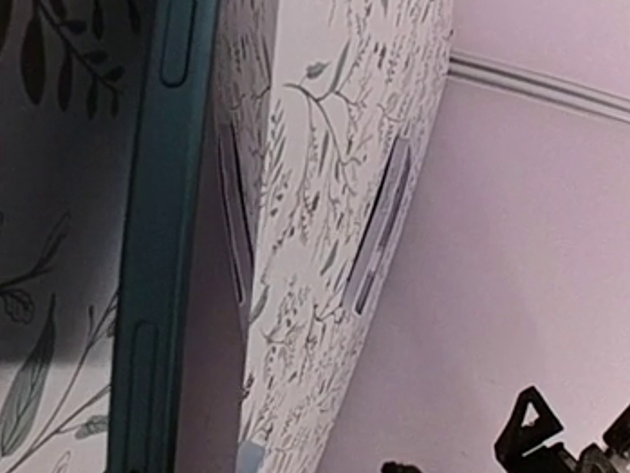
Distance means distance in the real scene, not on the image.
* **d(point [594, 291], point [204, 325]):** 33.2 inches
* **dist point [580, 67] to point [475, 55]:** 6.2 inches
* **point [580, 67] depth value:** 30.9 inches
* **camera proximity point [381, 130] vs point [594, 291]:** point [381, 130]
